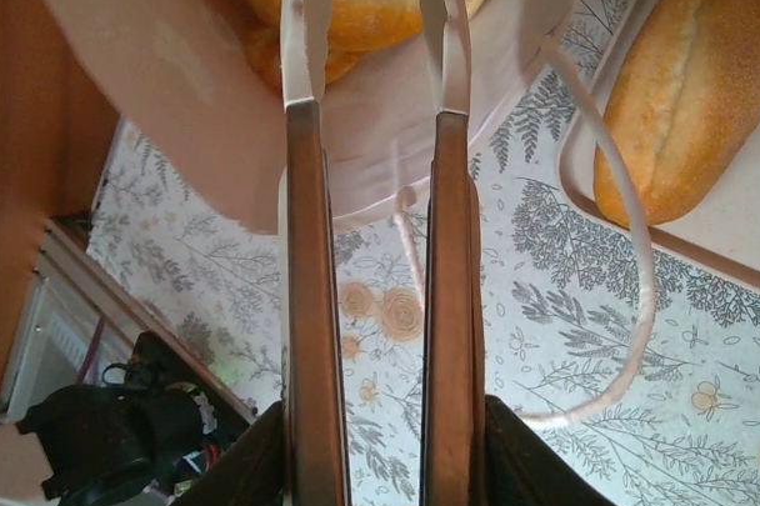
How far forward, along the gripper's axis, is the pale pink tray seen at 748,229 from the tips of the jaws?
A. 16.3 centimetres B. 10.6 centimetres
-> A.
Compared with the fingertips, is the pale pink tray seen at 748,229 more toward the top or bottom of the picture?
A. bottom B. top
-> B.
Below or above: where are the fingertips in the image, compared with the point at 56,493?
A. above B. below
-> A.
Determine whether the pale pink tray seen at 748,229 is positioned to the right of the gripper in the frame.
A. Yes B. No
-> A.
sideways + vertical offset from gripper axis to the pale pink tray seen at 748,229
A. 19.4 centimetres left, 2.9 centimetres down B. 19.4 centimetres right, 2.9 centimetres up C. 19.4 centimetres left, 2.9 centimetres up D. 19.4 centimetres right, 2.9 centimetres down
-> D.
